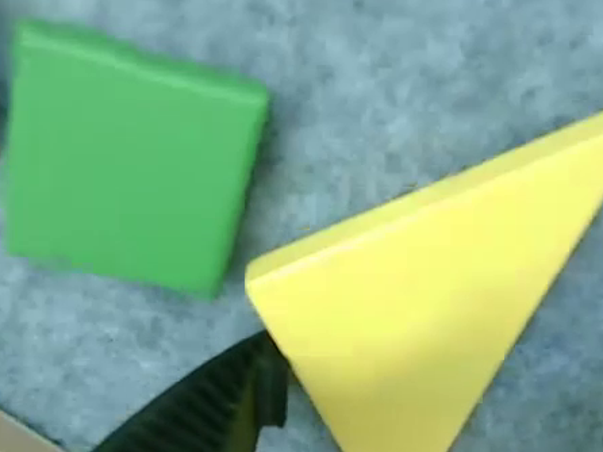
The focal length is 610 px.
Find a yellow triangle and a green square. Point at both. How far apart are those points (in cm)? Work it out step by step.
Yellow triangle: at (395, 310), depth: about 10.0 cm
Green square: at (134, 145), depth: about 8.5 cm
Offset in the image plane: about 4.6 cm
Depth offset = 10.0 - 8.5 = 1.5 cm
Straight-line distance = sqrt(offset in the image plane^2 + depth offset^2) = sqrt(4.6^2 + 1.5^2) = 4.8 cm
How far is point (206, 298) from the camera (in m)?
0.11
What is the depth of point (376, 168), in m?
0.10
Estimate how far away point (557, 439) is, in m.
0.13
